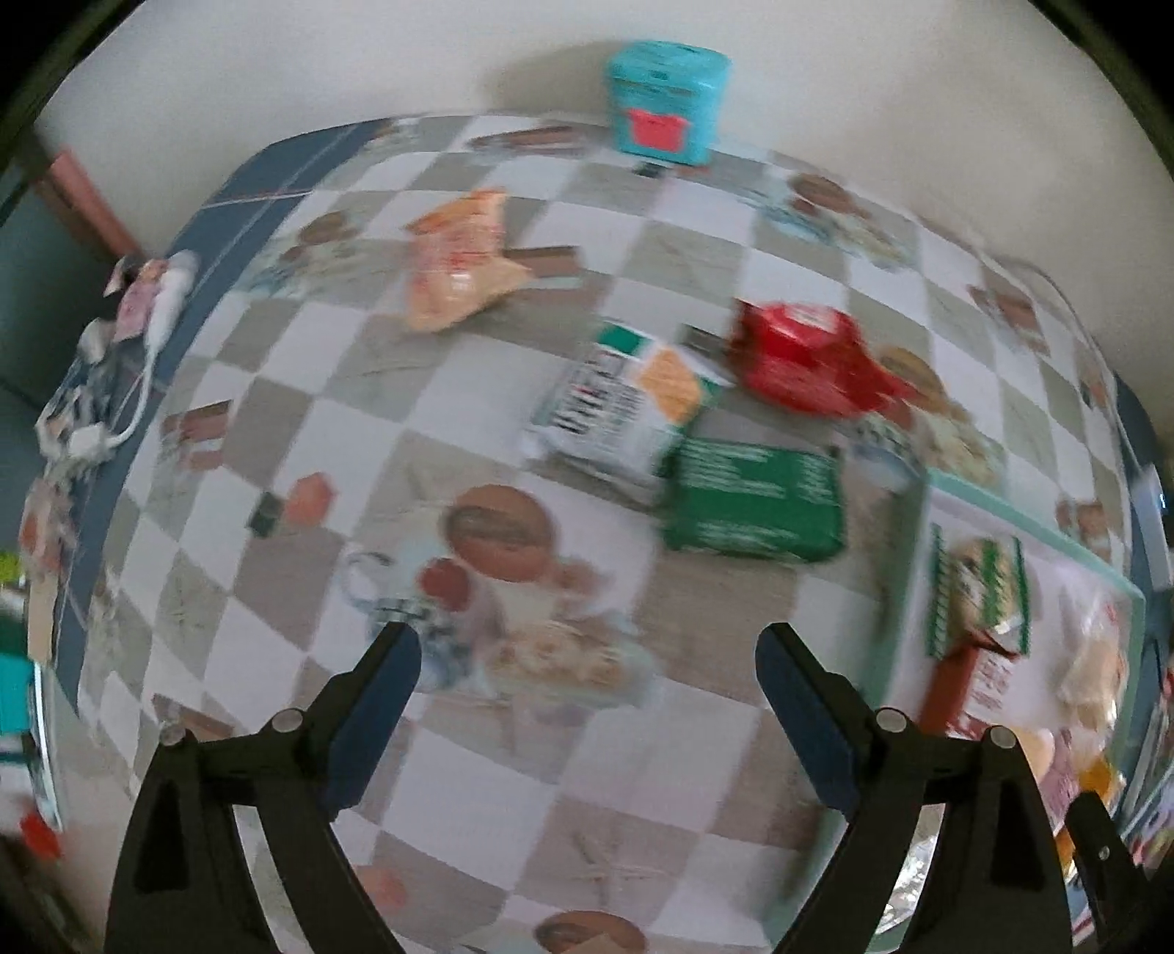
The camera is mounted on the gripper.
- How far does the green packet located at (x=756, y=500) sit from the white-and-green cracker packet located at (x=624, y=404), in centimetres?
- They're about 6.5 cm apart.
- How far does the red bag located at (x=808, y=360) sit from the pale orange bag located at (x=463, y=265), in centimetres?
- They're about 16.4 cm apart.
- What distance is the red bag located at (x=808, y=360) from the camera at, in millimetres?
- I'd estimate 159 mm.
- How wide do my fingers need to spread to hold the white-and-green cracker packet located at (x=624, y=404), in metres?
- 0.052 m or so.
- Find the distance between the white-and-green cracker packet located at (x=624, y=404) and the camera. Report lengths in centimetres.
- 17.8 cm from the camera.
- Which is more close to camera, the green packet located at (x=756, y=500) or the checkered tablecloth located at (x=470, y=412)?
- The green packet.
